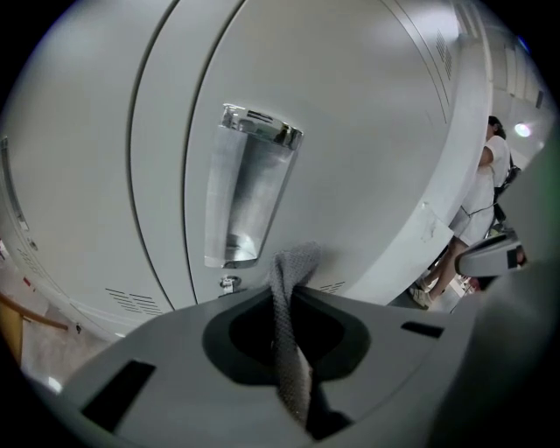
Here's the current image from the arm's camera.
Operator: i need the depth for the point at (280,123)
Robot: 5.4 centimeters, roughly.
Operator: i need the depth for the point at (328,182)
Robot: 8.2 centimeters, roughly.
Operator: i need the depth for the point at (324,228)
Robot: 10.8 centimeters, roughly.
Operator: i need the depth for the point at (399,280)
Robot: 18.1 centimeters, roughly.
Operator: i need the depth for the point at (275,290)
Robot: 9.0 centimeters, roughly.
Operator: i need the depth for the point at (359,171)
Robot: 8.4 centimeters, roughly.
